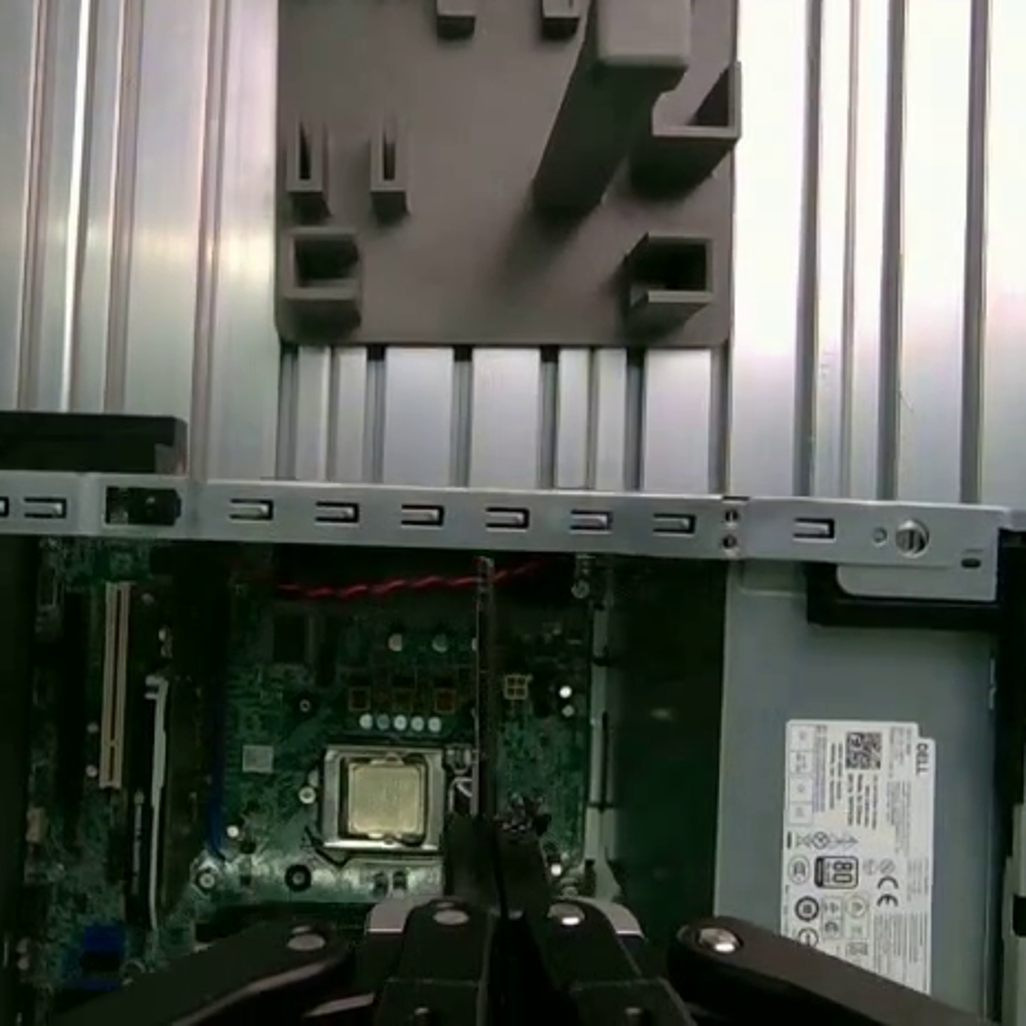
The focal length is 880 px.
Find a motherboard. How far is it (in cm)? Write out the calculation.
Location: (263, 733)
Edge pixels: (30, 780), (588, 801)
Span in pixels = sqrt((588 - 30)**2 + (801 - 780)**2) = 558 px
Physical span ~ 24.3 cm
Distance = focal length * physical span / span in pixels = 880 * 24.3 / 558 = 38.3 cm
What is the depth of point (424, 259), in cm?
39.4
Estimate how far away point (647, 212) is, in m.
0.397
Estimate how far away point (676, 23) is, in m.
0.256
